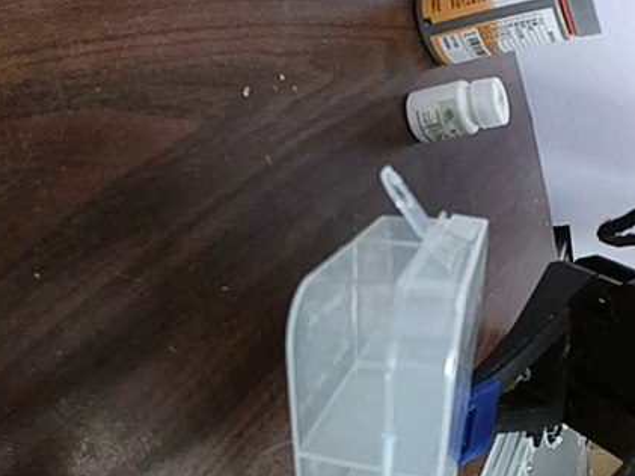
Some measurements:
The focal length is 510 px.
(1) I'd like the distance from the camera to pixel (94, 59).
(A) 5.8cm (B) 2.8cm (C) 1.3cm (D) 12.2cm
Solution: D
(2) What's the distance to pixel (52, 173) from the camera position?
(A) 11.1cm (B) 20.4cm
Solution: A
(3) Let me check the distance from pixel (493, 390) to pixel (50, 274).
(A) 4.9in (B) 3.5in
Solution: A
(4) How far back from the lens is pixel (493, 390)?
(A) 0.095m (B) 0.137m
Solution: B
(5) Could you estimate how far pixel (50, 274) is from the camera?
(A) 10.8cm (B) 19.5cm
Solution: A
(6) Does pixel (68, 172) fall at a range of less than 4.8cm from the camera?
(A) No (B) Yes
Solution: A
